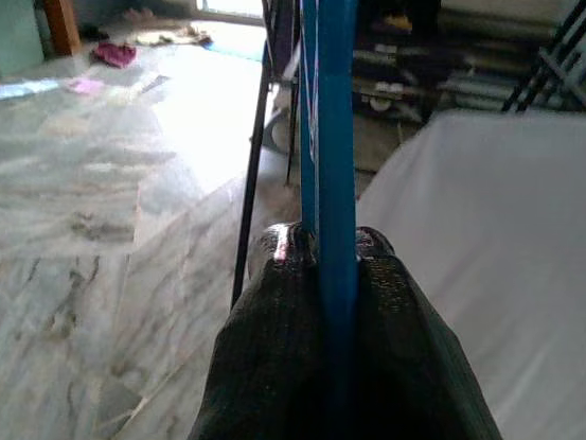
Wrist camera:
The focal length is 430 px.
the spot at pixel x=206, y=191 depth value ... 128 centimeters.
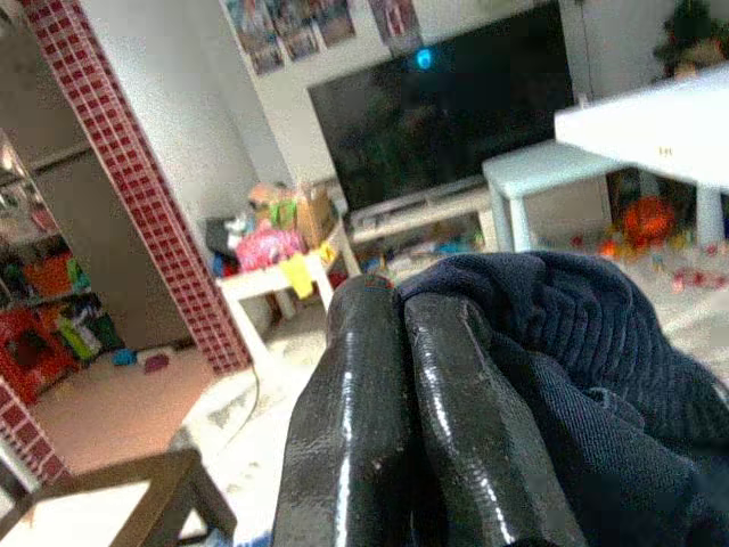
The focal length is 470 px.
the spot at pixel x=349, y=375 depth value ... 6 centimeters.
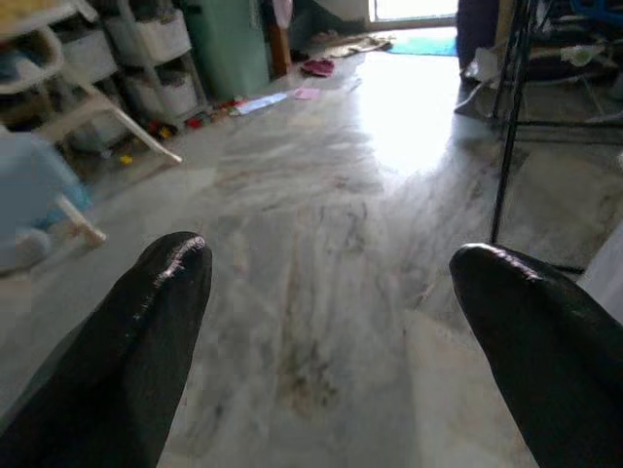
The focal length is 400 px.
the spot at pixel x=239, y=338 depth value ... 100 centimeters.
